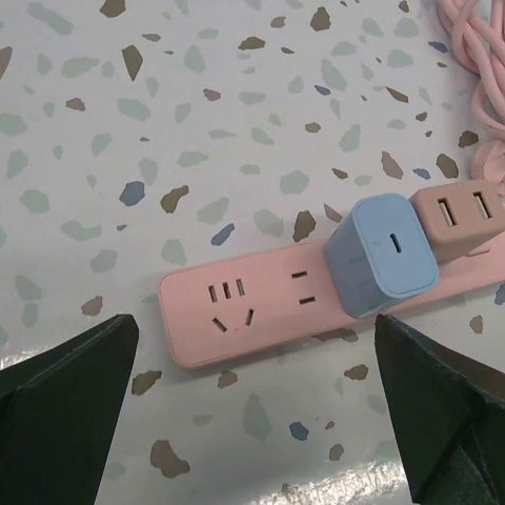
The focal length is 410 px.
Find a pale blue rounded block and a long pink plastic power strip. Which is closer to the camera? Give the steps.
Pale blue rounded block: pixel (381, 258), depth: about 15.7 cm
Long pink plastic power strip: pixel (250, 317), depth: about 18.7 cm
Depths: 15.7 < 18.7
Answer: pale blue rounded block
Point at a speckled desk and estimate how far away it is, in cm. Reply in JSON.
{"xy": [61, 126], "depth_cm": 22.7}
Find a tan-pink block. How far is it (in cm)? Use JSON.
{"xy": [460, 216], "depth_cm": 16.7}
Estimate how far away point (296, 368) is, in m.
0.21
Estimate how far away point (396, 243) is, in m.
0.16
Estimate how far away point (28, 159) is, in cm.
21.7
